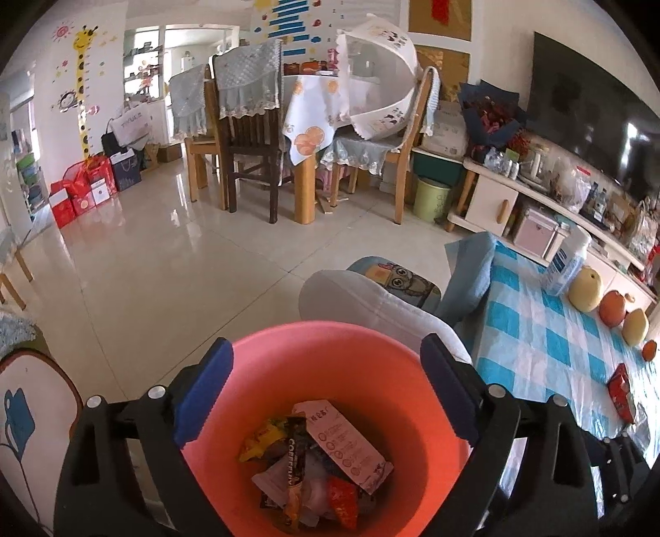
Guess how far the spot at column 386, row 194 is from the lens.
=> 173.9 cm
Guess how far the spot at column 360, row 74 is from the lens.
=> 107.5 cm
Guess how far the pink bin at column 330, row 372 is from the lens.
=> 23.0 cm
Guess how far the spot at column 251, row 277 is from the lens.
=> 101.0 cm
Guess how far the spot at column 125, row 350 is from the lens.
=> 67.5 cm
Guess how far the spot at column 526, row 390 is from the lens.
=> 19.5 cm
